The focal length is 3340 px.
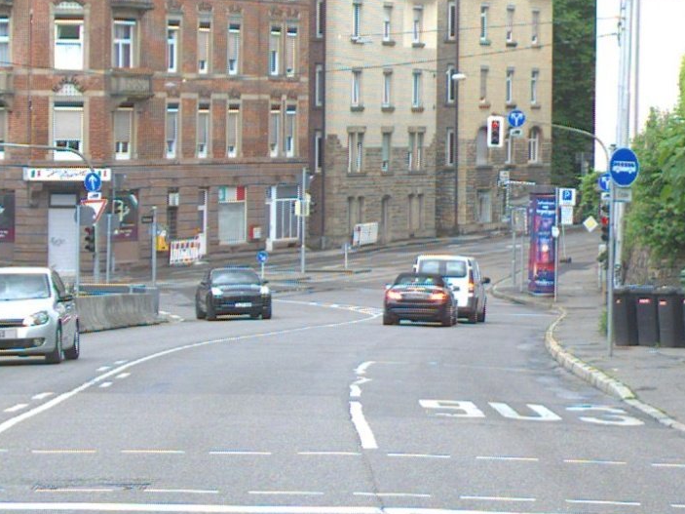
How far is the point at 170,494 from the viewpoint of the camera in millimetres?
22853

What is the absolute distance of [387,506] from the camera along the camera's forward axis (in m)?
21.8

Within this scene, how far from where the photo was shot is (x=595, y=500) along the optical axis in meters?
22.8

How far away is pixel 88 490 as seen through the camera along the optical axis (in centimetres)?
2296
